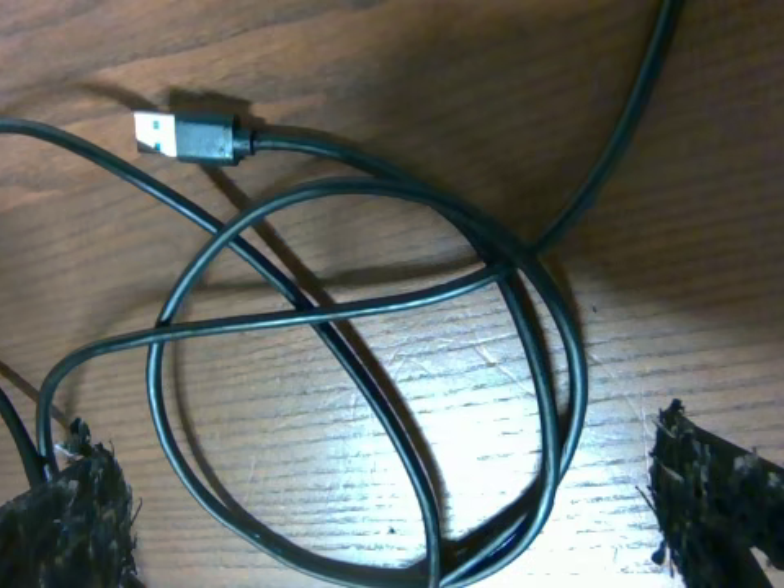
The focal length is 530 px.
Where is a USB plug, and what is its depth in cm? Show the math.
Position in the image: (206, 139)
Edge pixels: (192, 160), (194, 114)
Apparent size = √((194 − 192)² + (160 − 114)²) = 46 px
True size ≈ 1.3 cm
Depth = focal length × true size ÷ apparent size = 530 × 1.3 ÷ 46 = 15.0 cm
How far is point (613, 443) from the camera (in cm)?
14.1
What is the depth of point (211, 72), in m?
0.16
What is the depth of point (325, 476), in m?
0.17
